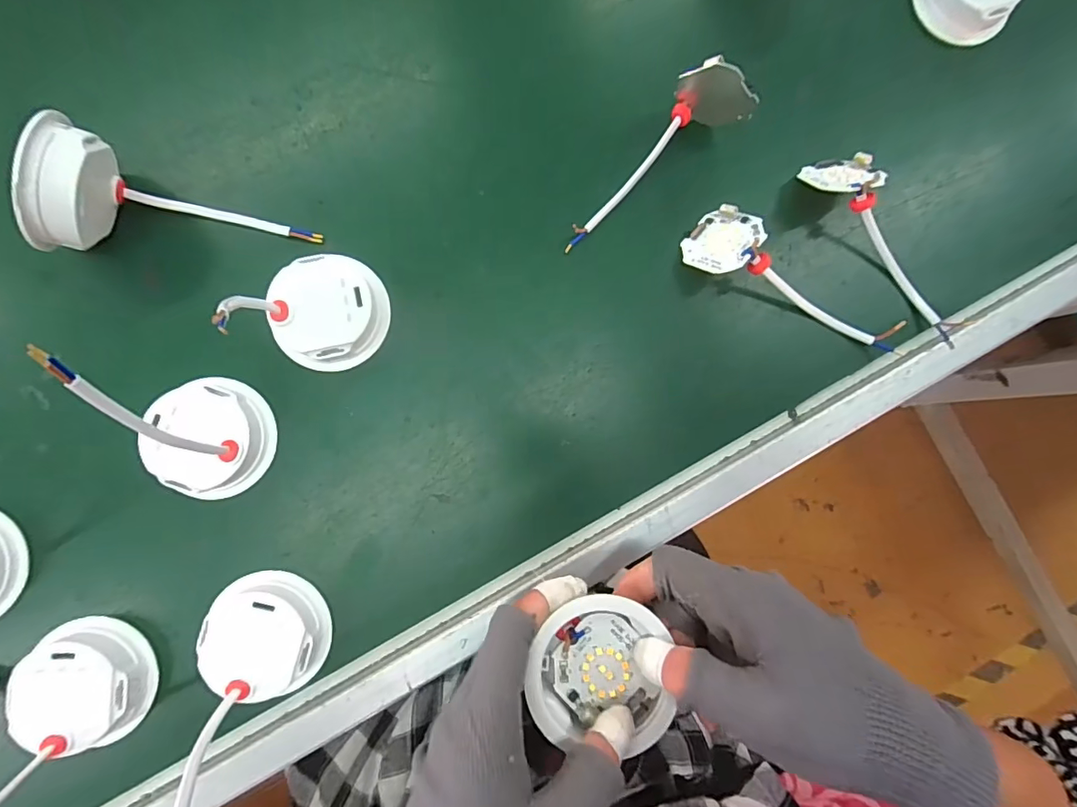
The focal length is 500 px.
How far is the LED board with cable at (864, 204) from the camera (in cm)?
32.9
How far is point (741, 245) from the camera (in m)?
0.309
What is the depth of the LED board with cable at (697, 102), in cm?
33.4
